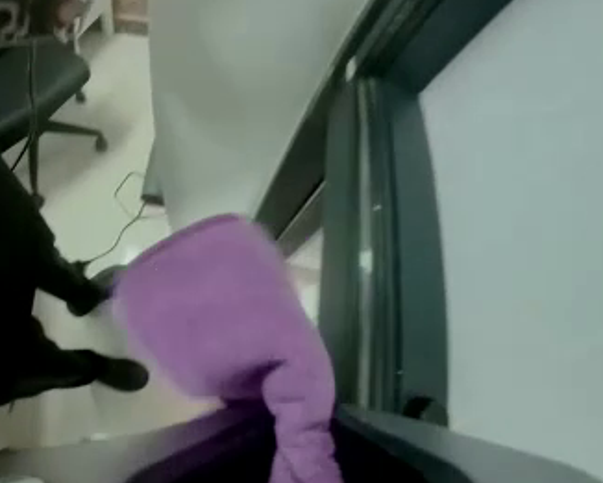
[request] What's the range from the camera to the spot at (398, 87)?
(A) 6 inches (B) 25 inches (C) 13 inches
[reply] C
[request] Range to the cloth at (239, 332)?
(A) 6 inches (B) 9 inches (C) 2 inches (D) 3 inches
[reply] D
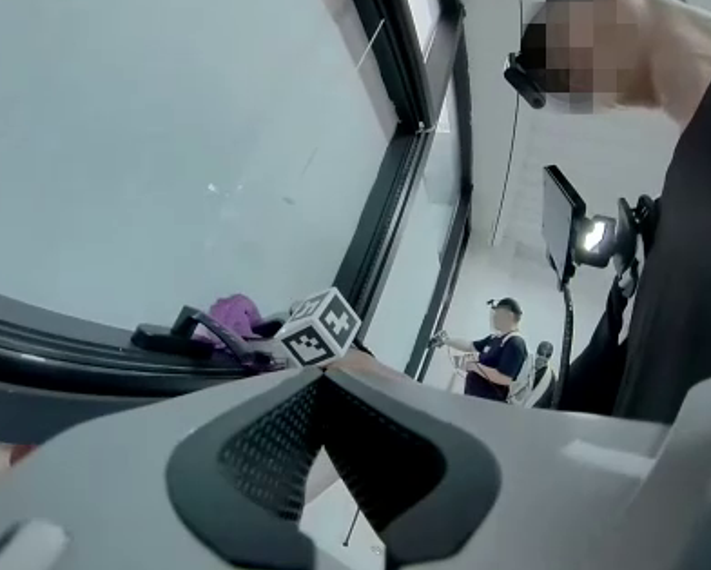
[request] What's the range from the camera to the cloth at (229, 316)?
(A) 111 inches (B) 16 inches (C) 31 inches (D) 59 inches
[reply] B
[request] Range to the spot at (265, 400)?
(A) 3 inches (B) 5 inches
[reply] A
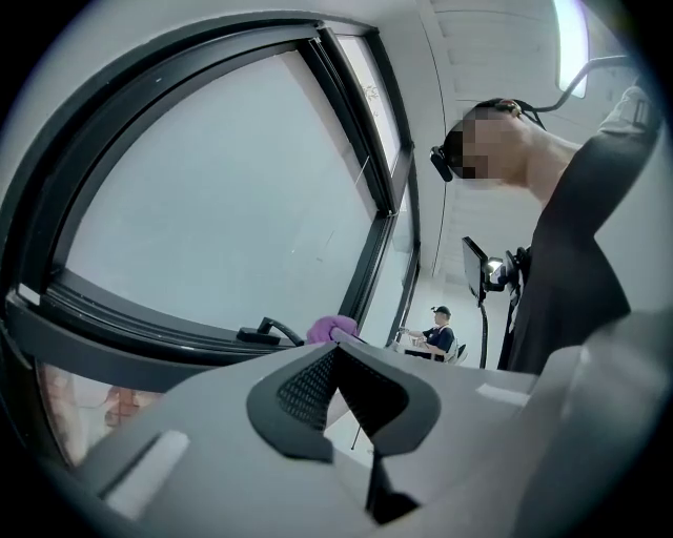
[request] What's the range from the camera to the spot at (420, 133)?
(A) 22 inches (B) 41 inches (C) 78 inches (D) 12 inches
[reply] B
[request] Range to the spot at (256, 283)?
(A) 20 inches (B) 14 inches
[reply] B
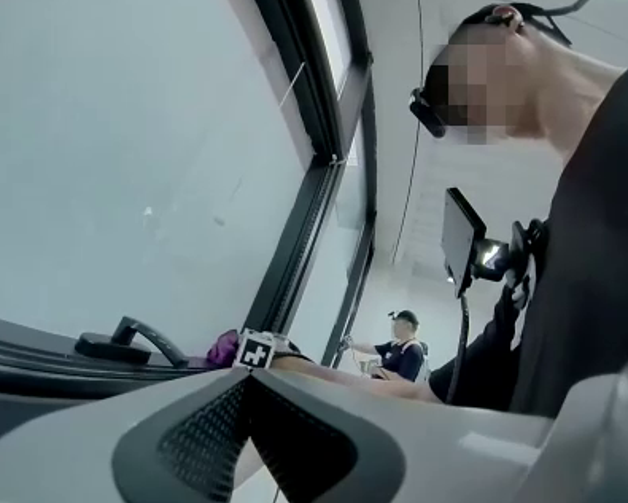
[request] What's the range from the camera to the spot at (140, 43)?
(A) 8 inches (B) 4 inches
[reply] A
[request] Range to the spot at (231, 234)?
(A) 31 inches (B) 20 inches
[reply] B
